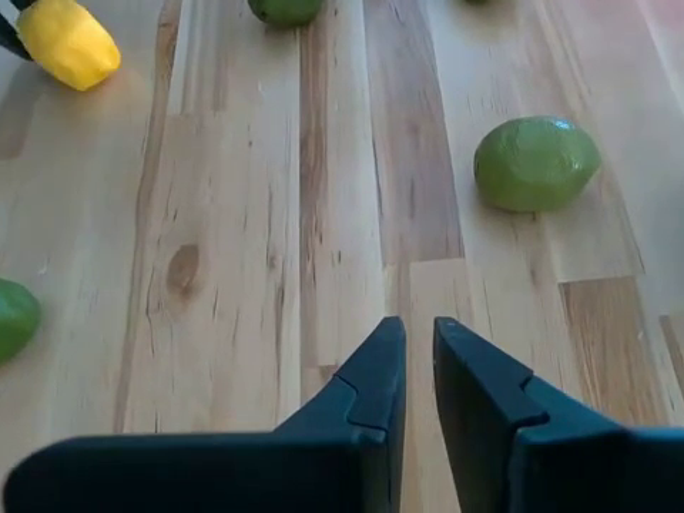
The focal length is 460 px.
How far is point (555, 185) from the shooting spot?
21.2 centimetres

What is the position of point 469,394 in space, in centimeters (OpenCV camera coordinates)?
(2.1, 2.3, 7.4)

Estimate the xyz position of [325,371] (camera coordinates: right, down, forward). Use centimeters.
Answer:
(-0.8, 5.6, 22.7)

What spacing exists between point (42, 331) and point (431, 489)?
0.717 ft

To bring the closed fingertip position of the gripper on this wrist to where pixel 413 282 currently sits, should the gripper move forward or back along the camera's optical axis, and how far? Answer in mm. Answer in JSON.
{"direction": "forward", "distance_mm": 129}

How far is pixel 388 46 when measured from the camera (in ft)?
0.986

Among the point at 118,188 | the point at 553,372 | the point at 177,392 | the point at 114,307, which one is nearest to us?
the point at 553,372

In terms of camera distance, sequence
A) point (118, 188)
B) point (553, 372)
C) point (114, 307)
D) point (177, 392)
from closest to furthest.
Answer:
point (553, 372) → point (177, 392) → point (114, 307) → point (118, 188)

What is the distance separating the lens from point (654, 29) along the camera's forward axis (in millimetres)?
272

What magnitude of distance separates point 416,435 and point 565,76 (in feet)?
0.740

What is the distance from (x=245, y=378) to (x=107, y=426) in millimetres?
71

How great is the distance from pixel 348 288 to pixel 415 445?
0.083 m

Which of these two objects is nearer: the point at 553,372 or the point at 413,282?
the point at 553,372

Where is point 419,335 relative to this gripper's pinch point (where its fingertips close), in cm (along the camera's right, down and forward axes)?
(1.9, 2.0, 11.8)

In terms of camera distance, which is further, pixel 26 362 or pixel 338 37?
pixel 338 37

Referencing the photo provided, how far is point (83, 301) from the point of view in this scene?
0.264 m

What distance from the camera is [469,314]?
0.740ft

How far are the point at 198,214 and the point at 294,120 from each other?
8.1cm

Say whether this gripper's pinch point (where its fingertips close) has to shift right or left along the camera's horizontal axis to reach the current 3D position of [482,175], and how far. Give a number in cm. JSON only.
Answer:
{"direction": "right", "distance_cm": 5.0}

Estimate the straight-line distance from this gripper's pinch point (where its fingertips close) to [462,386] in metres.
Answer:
0.031

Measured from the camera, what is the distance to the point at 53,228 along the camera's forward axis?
28.6cm

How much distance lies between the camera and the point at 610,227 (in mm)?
230

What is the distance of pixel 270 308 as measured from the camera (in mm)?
245

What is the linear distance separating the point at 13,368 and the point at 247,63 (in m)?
0.225

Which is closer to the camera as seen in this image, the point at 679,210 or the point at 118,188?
the point at 679,210

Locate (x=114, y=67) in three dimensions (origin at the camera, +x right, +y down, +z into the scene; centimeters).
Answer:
(-15.3, -12.8, 32.5)

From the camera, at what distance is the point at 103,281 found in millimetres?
267
